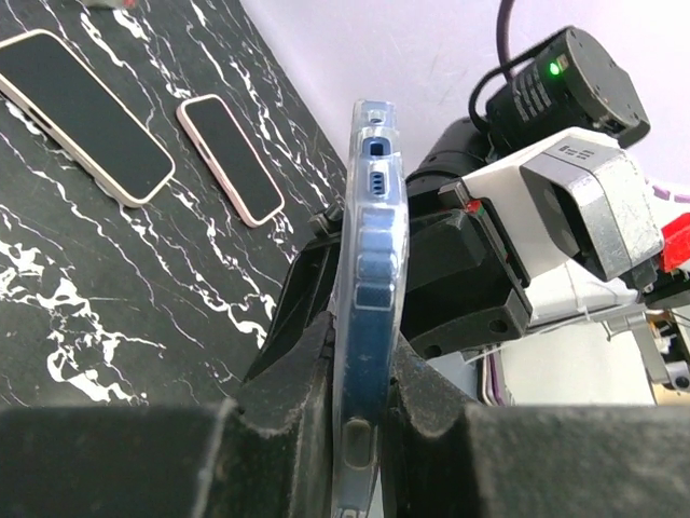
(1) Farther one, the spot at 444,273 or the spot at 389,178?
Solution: The spot at 444,273
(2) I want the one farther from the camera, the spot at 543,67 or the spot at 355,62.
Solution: The spot at 355,62
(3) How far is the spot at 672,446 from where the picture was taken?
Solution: 3 centimetres
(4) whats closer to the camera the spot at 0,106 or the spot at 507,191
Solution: The spot at 507,191
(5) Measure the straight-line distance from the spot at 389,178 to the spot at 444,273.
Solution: 11 centimetres
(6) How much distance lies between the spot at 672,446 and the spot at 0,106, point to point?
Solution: 44 centimetres
